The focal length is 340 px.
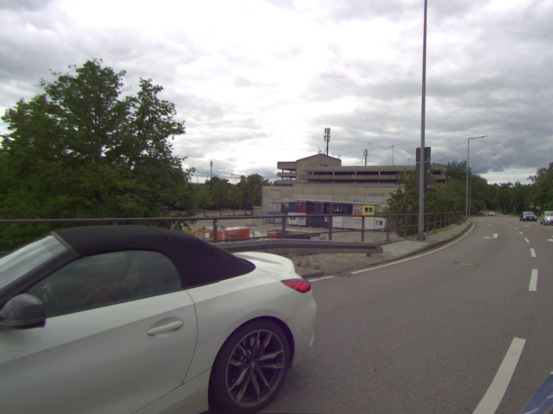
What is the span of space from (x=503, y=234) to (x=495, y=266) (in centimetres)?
1318

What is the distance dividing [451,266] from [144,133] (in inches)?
586

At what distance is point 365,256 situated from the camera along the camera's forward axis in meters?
9.78

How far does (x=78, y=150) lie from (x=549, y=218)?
42407 millimetres

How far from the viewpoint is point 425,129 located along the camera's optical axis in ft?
46.4

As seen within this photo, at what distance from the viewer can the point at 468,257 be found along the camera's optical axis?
1032 cm

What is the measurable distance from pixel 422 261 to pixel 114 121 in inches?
663

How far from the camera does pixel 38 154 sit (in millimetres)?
17082

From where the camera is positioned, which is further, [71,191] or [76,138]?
[76,138]

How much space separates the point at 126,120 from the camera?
17.1m

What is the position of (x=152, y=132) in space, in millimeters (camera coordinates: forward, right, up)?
(19010, -6772, 3961)

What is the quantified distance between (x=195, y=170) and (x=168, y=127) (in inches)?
138

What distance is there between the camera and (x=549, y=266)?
8867 millimetres

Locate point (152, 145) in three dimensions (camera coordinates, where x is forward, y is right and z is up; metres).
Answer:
(19.47, -6.97, 3.36)

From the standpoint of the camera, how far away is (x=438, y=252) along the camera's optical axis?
38.0 ft

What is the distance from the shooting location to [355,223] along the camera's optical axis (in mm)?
78924

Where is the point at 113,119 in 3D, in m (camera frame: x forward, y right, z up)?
(17.00, -7.96, 4.13)

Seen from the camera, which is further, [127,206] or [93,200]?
[93,200]

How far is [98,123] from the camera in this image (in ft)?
52.7

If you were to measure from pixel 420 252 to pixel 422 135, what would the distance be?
203 inches

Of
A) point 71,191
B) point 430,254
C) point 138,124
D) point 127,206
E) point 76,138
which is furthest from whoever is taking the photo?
point 138,124

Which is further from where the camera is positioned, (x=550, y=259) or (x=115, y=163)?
(x=115, y=163)

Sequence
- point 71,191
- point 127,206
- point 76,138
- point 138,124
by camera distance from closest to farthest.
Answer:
1. point 127,206
2. point 71,191
3. point 76,138
4. point 138,124
